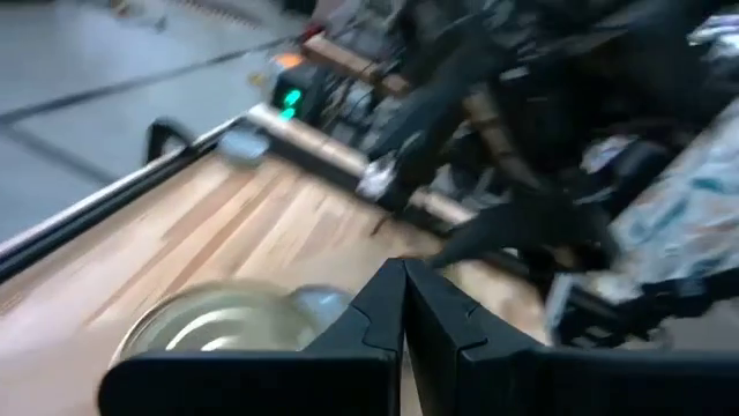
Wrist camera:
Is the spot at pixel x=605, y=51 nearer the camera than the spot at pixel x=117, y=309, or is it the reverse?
The spot at pixel x=605, y=51.
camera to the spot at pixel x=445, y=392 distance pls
About 67 mm.
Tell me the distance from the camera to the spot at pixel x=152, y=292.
About 435 mm.
